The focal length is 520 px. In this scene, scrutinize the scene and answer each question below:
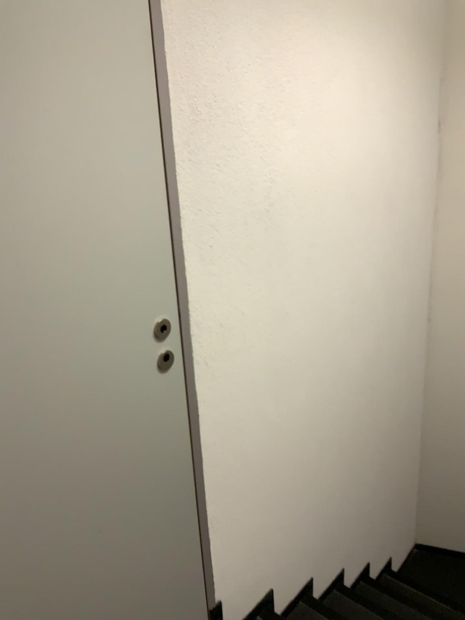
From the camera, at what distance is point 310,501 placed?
201 cm

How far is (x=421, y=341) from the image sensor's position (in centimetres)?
270

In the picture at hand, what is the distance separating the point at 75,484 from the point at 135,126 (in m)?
0.80

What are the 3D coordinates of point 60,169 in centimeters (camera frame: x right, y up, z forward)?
(-33, 26, 101)

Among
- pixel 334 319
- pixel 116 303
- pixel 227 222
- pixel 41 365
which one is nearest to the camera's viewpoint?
pixel 41 365

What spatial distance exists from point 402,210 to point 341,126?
641 millimetres

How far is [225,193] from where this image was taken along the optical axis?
1377mm

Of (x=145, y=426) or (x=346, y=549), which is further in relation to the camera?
(x=346, y=549)

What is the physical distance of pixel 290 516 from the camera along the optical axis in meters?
1.91

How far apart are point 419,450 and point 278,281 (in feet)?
6.02

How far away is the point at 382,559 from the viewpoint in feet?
9.02

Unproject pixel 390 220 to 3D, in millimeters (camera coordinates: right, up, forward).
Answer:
(660, 345, 2164)

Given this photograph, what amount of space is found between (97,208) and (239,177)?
1.52 feet

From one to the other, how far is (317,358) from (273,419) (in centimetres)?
29

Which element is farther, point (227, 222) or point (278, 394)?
point (278, 394)

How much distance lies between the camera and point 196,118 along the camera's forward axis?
1.26 m

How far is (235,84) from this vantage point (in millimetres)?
1336

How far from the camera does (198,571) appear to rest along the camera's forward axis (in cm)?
155

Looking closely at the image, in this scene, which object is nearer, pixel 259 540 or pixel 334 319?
pixel 259 540

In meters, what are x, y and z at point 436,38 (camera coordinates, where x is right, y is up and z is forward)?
(0.89, 1.15, 2.26)

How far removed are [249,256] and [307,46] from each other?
0.65 metres

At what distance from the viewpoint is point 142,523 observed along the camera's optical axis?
1331mm

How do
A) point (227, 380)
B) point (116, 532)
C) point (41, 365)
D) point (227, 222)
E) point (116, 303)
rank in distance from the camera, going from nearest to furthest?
point (41, 365) < point (116, 303) < point (116, 532) < point (227, 222) < point (227, 380)
